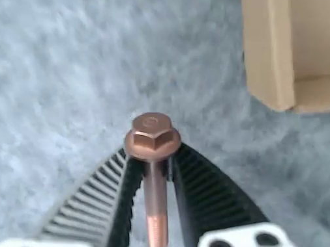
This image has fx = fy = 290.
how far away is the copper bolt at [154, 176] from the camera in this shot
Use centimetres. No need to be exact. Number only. 12
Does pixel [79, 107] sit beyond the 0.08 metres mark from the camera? Yes.
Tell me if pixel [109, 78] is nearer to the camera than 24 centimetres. Yes.
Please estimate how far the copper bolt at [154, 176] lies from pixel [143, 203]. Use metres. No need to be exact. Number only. 0.04
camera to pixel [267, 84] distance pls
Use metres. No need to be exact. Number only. 0.11
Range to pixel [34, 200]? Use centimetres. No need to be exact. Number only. 15
